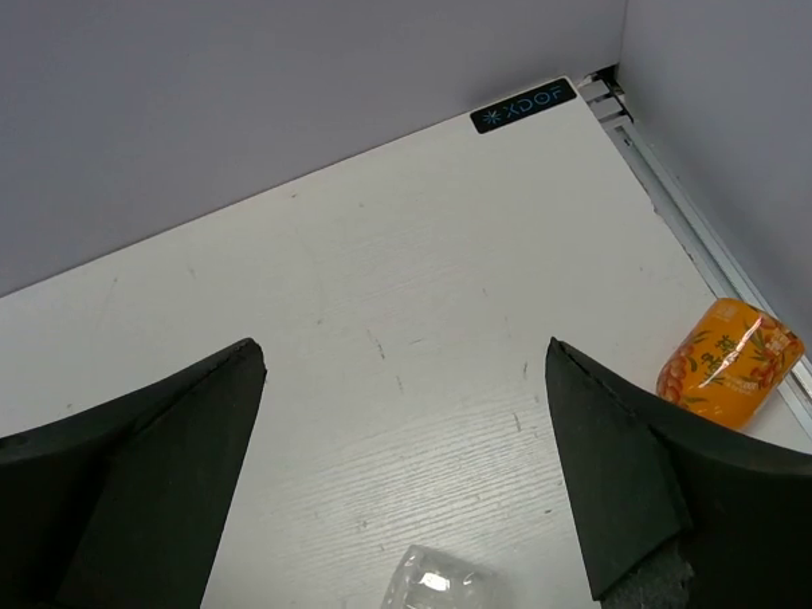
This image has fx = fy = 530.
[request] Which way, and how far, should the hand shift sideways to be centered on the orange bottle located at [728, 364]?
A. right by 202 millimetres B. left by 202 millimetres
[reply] A
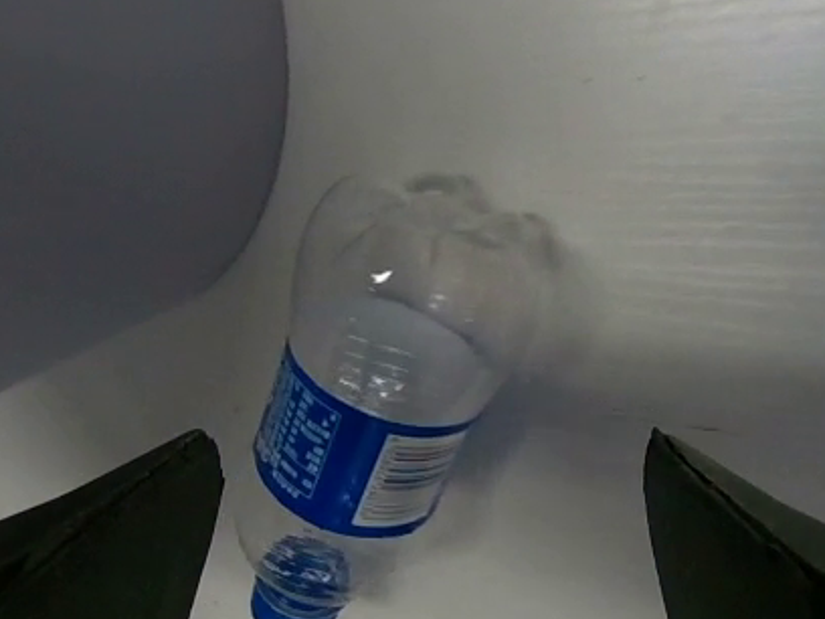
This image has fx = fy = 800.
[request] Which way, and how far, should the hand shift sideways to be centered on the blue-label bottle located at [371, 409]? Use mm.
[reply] Left by 16 millimetres
